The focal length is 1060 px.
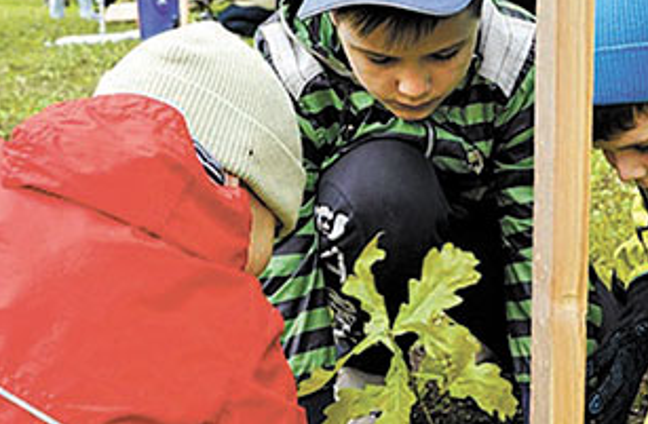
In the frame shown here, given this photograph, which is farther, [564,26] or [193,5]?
[193,5]

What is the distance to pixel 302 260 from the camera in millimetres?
2028

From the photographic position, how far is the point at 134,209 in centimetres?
128

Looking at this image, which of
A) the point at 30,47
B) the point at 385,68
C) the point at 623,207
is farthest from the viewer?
the point at 30,47

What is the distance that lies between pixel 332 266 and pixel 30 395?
3.05 ft

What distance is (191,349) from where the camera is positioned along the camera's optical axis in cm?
129

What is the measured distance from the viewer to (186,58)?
1530 millimetres

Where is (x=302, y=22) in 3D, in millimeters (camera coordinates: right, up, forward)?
(-36, 355, 2024)

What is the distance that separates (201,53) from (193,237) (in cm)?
34

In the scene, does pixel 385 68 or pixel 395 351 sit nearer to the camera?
pixel 395 351

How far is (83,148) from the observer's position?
1.28 meters

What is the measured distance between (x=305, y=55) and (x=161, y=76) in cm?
59

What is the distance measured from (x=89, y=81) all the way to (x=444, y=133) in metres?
5.88

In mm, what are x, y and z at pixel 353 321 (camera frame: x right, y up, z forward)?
(65, -235, 2278)

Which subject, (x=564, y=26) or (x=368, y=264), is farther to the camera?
(x=368, y=264)

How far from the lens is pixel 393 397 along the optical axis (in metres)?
1.51

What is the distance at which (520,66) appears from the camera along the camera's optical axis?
201 cm

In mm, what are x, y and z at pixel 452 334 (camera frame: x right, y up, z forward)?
(192, -182, 1566)

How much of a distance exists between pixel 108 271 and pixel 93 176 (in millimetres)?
113

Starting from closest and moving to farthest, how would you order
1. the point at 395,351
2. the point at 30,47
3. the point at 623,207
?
the point at 395,351
the point at 623,207
the point at 30,47

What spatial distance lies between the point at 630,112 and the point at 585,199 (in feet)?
2.10

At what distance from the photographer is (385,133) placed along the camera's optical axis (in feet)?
6.93

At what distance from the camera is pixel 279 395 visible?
4.50ft
